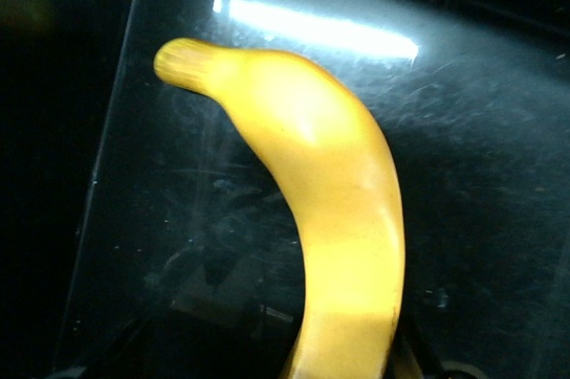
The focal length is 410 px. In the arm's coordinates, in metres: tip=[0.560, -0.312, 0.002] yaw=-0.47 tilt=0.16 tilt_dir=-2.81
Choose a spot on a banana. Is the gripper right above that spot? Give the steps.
Banana: pixel (329, 230)
Where the gripper would land: (279, 312)
Error right in the picture ≈ 0.023 m
Error up in the picture ≈ 0.051 m
Picture right, in the arm's axes = (cos(yaw), sin(yaw)) = (cos(-0.47), sin(-0.47)) = (0.892, -0.453)
Picture up, in the arm's axes = (-sin(yaw), cos(yaw)) = (0.453, 0.892)
Move = error right * picture right + error up * picture up = 0.023 * (0.892, -0.453) + 0.051 * (0.453, 0.892) = (0.044, 0.035) m
New position = tip + move = (0.560, -0.312) + (0.044, 0.035) = (0.604, -0.277) m
Distance to move = sqrt(0.044^2 + 0.035^2) = 0.056 m
Lined up (within 0.02 m)? 0.056 >= 0.02, so no
